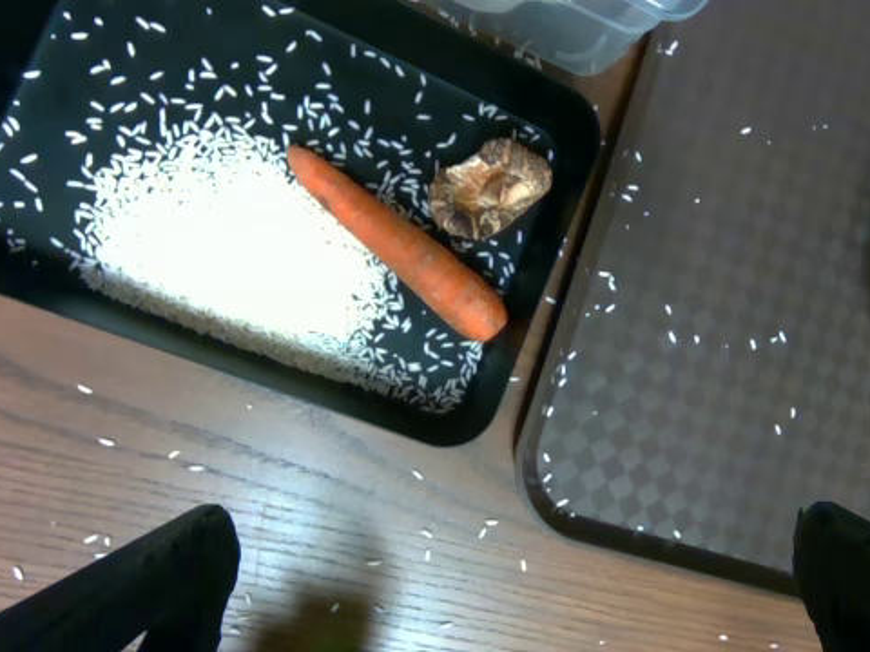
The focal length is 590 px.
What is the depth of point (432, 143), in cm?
31.0
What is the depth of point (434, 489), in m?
0.317
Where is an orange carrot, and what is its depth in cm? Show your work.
Location: (446, 283)
Edge pixels: (300, 147), (497, 332)
Apparent size = √((497 − 300)² + (332 − 147)²) = 270 px
Actual size ≈ 13.1 cm
Distance = focal length × actual size / apparent size = 590 × 13.1 / 270 = 28.6 cm
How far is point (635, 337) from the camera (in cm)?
33.6
